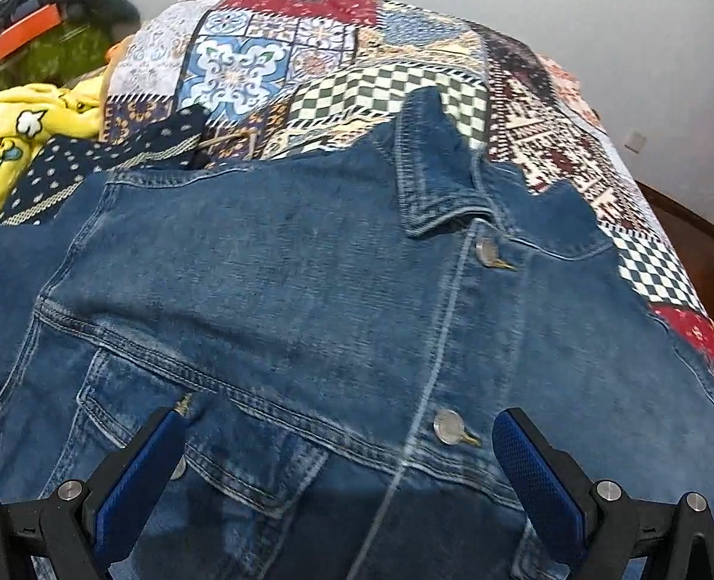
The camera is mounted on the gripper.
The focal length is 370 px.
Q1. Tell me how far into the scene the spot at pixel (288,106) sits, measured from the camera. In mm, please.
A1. Approximately 339 mm

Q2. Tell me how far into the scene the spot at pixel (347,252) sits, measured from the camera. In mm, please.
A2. Approximately 194 mm

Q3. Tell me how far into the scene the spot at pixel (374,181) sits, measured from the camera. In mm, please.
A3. Approximately 214 mm

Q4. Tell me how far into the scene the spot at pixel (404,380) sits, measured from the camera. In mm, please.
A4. Approximately 163 mm

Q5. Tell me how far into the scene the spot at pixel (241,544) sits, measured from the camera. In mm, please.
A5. Approximately 116 mm

